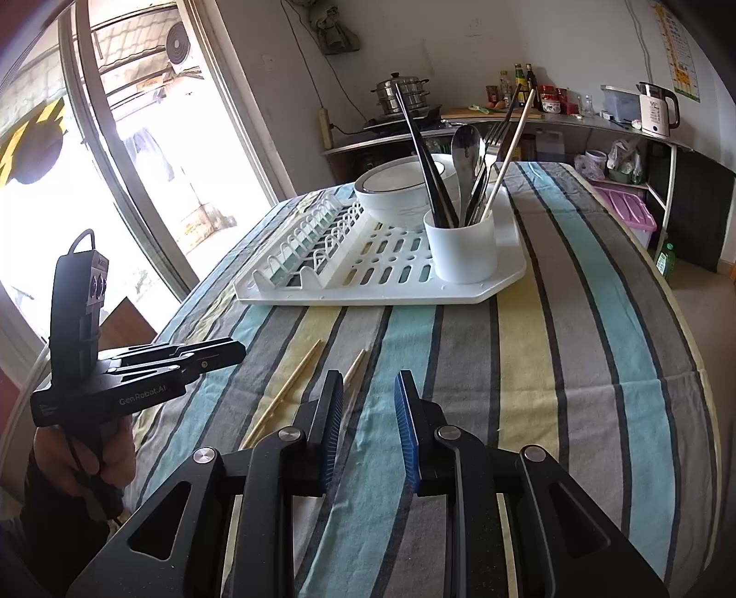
[request] From this vantage point, how far off is the spoon seen at <467, 157> in cm? Format: JSON
[reply] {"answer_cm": 22.8}
[request] Range to the point at <255, 145> in cm? Format: JSON
[reply] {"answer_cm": 107.8}
[request] How far away does the point at <593, 313> sit from the point where this was shot in cm? Format: JSON
[reply] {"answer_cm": 19.6}
[request] Depth to the point at <382, 472>, please. [cm] Format: JSON
[reply] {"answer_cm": 16.8}
[request] What distance is the point at <298, 147> from the camera at in cm? Format: JSON
[reply] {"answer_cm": 118.0}
[request] Compute the depth of the point at <480, 371> in camera coordinates. [cm] Format: JSON
[reply] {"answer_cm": 20.1}
[request] From the camera, how far is the point at <146, 369> in cm? Format: JSON
[reply] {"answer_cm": 14.1}
[request] distance from camera to the point at <157, 297> in cm? Format: JSON
[reply] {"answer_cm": 89.9}
